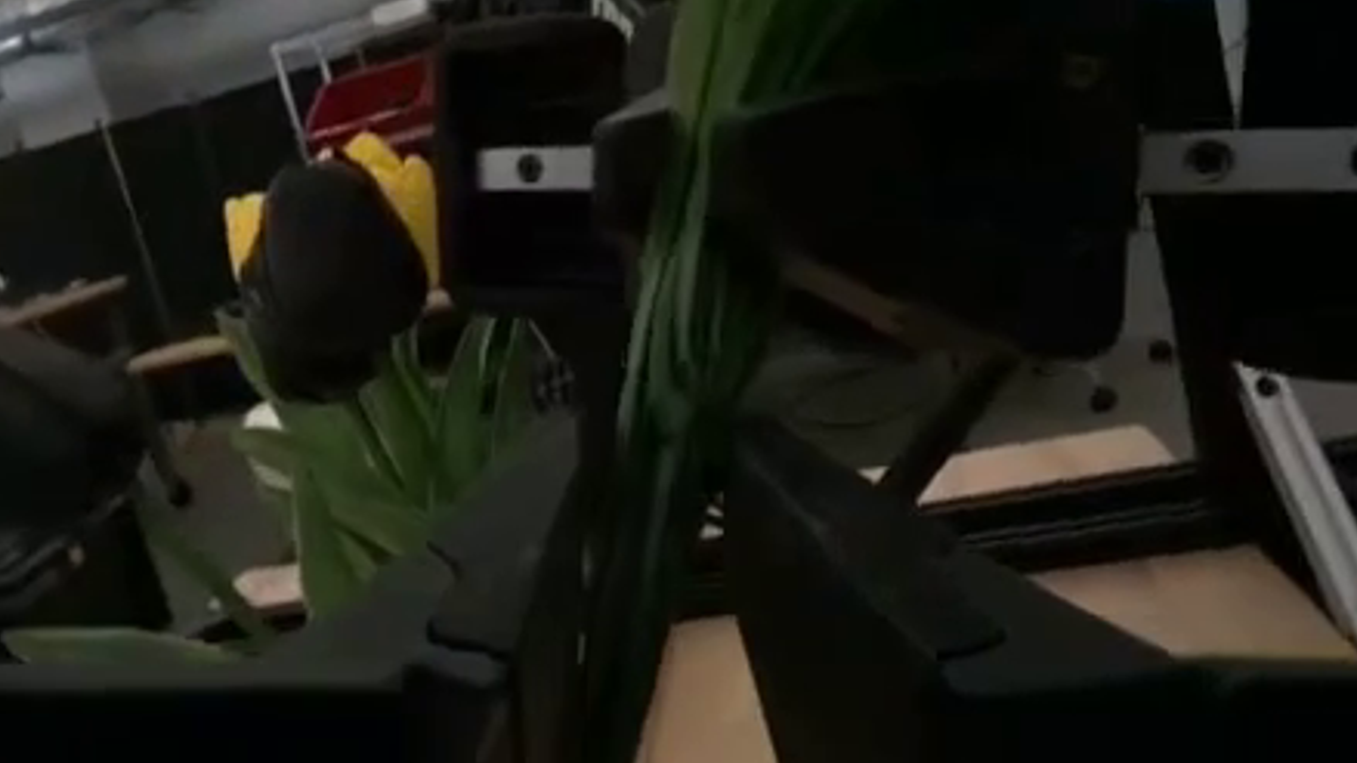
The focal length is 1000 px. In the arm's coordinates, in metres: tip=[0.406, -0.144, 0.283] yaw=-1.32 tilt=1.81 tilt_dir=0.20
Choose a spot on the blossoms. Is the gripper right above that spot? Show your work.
Blossoms: pixel (706, 72)
Spot straight below the gripper: (674, 464)
Offset right in the picture ≈ 0.013 m
Offset up in the picture ≈ 0.014 m
Picture right, in the arm's axes = (cos(yaw), sin(yaw)) = (cos(-1.32), sin(-1.32)) = (0.248, -0.969)
Picture up, in the arm's axes = (-sin(yaw), cos(yaw)) = (0.969, 0.248)
Move = offset right × picture right + offset up × picture up = 0.013 × (0.248, -0.969) + 0.014 × (0.969, 0.248) = (0.017, -0.009) m
Goal = tip + move = (0.406, -0.144) + (0.017, -0.009) = (0.423, -0.153) m
Length of the move = √(0.017² + (-0.009)²) = 0.019 m
Lined up (within 0.02 m)? 0.019 < 0.02, so yes
